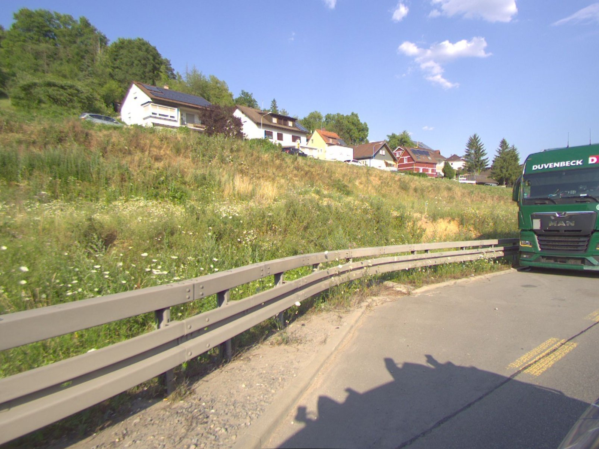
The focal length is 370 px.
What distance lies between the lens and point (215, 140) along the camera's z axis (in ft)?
94.1

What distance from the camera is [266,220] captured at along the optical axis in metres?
10.4

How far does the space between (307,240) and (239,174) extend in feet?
51.3

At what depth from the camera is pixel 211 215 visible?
9288mm

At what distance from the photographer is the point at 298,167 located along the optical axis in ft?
115

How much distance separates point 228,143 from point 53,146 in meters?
12.6

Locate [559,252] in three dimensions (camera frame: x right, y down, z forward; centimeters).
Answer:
(736, 75, 1039)

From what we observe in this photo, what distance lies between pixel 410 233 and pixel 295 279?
6.97m

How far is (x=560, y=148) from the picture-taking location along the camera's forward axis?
1082 cm

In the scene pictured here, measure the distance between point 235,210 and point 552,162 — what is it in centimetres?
950

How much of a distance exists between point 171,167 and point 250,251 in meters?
15.2

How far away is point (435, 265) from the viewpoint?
34.4ft

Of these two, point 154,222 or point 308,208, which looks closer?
point 154,222

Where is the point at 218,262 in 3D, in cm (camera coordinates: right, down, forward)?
(-163, 73, 754)

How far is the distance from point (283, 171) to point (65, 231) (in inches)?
980

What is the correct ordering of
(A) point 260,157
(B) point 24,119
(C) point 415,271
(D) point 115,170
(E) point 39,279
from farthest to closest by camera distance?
1. (A) point 260,157
2. (B) point 24,119
3. (D) point 115,170
4. (C) point 415,271
5. (E) point 39,279

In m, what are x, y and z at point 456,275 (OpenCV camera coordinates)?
(4.10, 1.27, 9.67)

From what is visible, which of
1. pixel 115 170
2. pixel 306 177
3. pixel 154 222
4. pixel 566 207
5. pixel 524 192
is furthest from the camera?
pixel 306 177

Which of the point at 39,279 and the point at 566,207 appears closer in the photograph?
the point at 39,279

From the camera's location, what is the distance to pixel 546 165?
35.7 ft

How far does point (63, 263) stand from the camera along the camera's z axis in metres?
6.13

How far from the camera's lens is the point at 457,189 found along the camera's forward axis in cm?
6543

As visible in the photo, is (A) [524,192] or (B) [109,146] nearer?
(A) [524,192]
